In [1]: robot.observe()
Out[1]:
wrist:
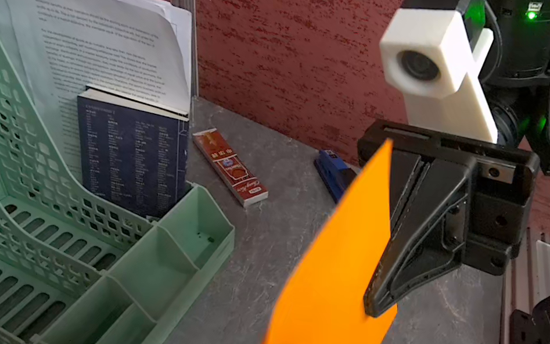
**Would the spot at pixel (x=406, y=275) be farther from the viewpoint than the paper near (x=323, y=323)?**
Yes.

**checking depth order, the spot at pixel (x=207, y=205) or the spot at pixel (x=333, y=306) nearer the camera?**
Of the spot at pixel (x=207, y=205) and the spot at pixel (x=333, y=306), the camera is closer to the spot at pixel (x=333, y=306).

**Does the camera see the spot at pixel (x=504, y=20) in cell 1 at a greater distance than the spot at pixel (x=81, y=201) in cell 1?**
No.

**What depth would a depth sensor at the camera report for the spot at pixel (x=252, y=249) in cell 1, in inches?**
The distance from the camera to the spot at pixel (x=252, y=249) in cell 1 is 24.3 inches.

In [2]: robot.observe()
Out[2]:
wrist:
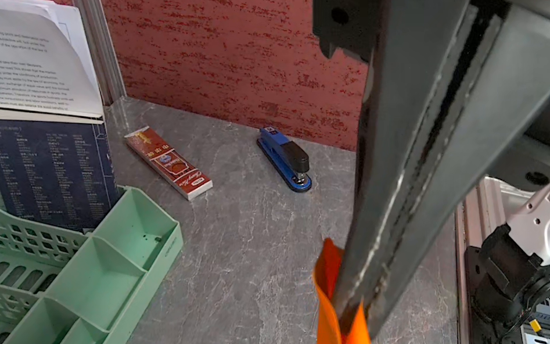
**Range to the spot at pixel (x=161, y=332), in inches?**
The spot at pixel (x=161, y=332) lies at roughly 20.5 inches from the camera.

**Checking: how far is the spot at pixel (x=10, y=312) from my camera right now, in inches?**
In this image, the depth of the spot at pixel (x=10, y=312) is roughly 20.1 inches.

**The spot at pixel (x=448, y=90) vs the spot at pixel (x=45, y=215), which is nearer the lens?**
Weighing the spot at pixel (x=448, y=90) against the spot at pixel (x=45, y=215) for camera distance, the nearer is the spot at pixel (x=448, y=90).

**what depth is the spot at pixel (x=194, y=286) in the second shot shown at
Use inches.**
The depth at the spot at pixel (x=194, y=286) in the second shot shown is 22.4 inches.

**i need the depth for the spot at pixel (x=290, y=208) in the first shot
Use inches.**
The distance from the camera to the spot at pixel (x=290, y=208) in the first shot is 27.1 inches.

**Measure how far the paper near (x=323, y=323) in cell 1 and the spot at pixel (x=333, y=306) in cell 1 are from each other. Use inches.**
The straight-line distance between the paper near (x=323, y=323) in cell 1 and the spot at pixel (x=333, y=306) in cell 1 is 0.3 inches.

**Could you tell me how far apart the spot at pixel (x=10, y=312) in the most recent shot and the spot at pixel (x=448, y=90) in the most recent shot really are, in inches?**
The actual distance between the spot at pixel (x=10, y=312) in the most recent shot and the spot at pixel (x=448, y=90) in the most recent shot is close to 22.3 inches.

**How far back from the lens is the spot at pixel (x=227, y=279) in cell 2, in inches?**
The range from the camera to the spot at pixel (x=227, y=279) in cell 2 is 22.6 inches.

